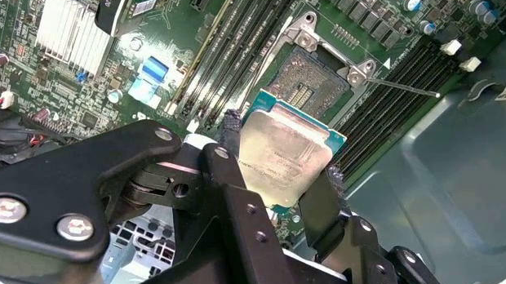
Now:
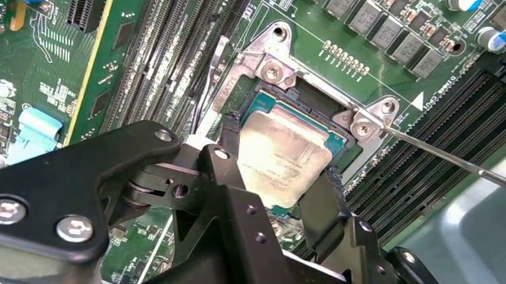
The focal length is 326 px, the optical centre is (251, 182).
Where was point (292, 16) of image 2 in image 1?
[317, 9]
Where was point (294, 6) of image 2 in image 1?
[319, 3]
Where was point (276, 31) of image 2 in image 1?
[307, 17]
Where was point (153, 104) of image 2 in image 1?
[229, 58]
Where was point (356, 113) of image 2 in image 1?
[351, 68]
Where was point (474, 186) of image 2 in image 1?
[421, 121]
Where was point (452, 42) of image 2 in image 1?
[406, 28]
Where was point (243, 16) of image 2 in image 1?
[290, 7]
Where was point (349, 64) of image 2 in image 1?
[348, 39]
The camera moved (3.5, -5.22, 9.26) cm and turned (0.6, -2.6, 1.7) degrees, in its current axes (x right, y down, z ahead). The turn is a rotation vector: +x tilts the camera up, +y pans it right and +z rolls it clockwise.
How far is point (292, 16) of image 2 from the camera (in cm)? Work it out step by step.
Same point in image 1: (317, 9)
Lens distortion: small
Corrected for the turn = (317, 9) rotated by (-0.6, 2.6, -1.7) degrees = (327, 10)
Disparity in x = 327 - 292 = 35 px
Pixels from centre = 327 - 251 = 76 px
Depth = (focal length * move right - pixels from centre * move ahead) / disparity = (326 * 3.5 - 76 * 9.26) / 35 = (1141 - 703.76) / 35 = 437.24 / 35 = 12.5 cm
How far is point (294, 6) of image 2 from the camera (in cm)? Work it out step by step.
Same point in image 1: (319, 3)
Lens distortion: small
Corrected for the turn = (319, 3) rotated by (-0.6, 2.6, -1.7) degrees = (329, 3)
Disparity in x = 329 - 294 = 35 px
Pixels from centre = 329 - 251 = 78 px
Depth = (focal length * move right - pixels from centre * move ahead) / disparity = (326 * 3.5 - 78 * 9.26) / 35 = (1141 - 722.28) / 35 = 418.72 / 35 = 12.0 cm
